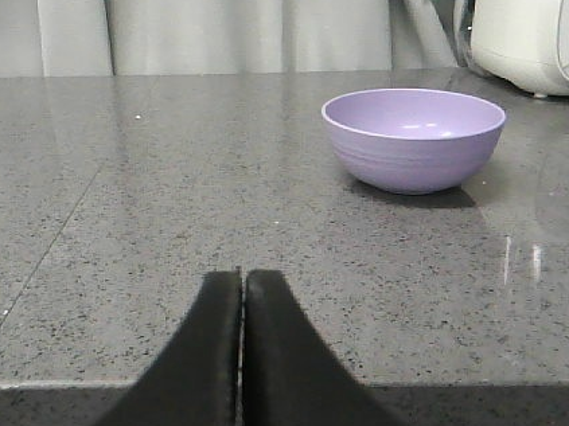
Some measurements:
[request] What distance separates the point at x=326, y=77 from the camera?
[reply] 88.0 cm.
[request] how far is it the point at x=221, y=178 to the point at x=380, y=112
[reply] 14.4 cm.
[request] How far does the point at x=507, y=337 lie from the point of view of this shot?
[reply] 35.3 cm.
[request] Next: the point at x=221, y=178 or the point at x=205, y=88, which is closer to the camera?
[reply] The point at x=221, y=178.
[request] From this vantage point, how far off is the point at x=363, y=213?
[reply] 48.7 cm.
